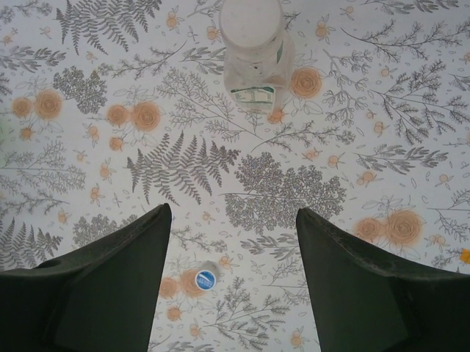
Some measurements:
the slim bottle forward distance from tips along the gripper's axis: 4 inches
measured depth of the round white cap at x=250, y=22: 7 inches
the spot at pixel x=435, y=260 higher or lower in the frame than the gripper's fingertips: lower
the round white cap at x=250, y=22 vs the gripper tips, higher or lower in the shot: higher
